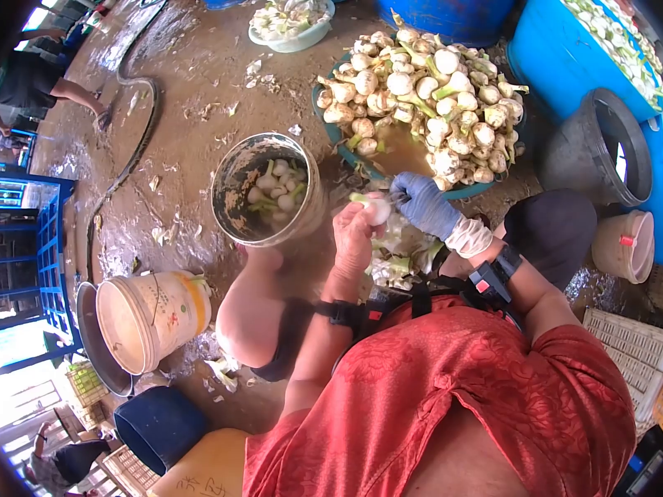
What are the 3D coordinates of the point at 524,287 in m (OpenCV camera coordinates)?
(0.267, 0.053, 0.273)

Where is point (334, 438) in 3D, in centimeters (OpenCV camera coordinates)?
(0.1, 17.1, 18.1)

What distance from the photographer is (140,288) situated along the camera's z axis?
0.54m

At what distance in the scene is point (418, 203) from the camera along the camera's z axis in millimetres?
334

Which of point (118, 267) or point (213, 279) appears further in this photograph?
point (118, 267)

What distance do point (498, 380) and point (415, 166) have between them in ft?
1.71

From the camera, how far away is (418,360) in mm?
229

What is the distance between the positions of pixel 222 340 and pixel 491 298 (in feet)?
1.28

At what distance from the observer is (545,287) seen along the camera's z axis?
263mm

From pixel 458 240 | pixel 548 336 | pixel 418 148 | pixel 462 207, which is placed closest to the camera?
pixel 548 336

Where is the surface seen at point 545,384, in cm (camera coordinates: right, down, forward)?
(17.6, 11.2, 13.0)

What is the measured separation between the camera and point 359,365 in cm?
26.1

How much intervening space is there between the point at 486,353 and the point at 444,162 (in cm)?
39.6

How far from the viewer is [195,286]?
2.524 ft

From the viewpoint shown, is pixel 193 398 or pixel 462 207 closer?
pixel 462 207

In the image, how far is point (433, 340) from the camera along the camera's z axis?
0.24m

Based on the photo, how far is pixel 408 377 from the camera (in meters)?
0.21

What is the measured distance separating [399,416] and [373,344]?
11.0 centimetres

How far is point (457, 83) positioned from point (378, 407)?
0.56m

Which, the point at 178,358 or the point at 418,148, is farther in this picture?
the point at 178,358

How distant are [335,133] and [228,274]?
0.57 m

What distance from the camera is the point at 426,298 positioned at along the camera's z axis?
380mm

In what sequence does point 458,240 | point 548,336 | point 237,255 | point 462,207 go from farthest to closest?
1. point 237,255
2. point 462,207
3. point 458,240
4. point 548,336
